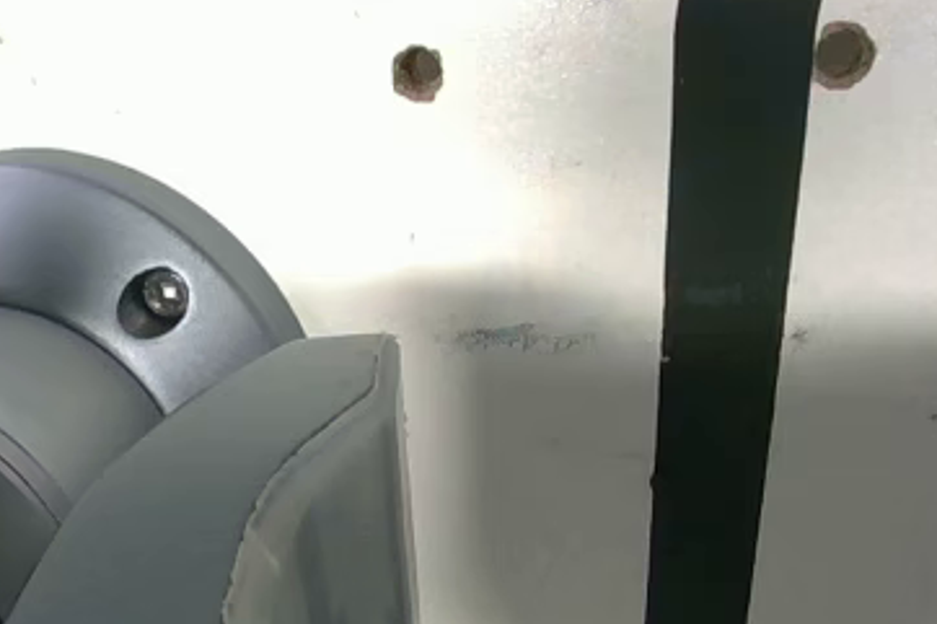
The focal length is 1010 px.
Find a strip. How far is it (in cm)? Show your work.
Position in the image: (728, 337)
Endpoints: (662, 346), (780, 359)
Apparent size = √((780 − 662)² + (359 − 346)²) = 119 px
Actual size ≈ 2.0 cm
Distance = focal length × actual size ÷ apparent size = 1010 × 2.0 ÷ 119 = 17.0 cm
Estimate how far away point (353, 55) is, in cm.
16.6
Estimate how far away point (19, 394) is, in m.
0.163
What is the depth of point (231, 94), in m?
0.175
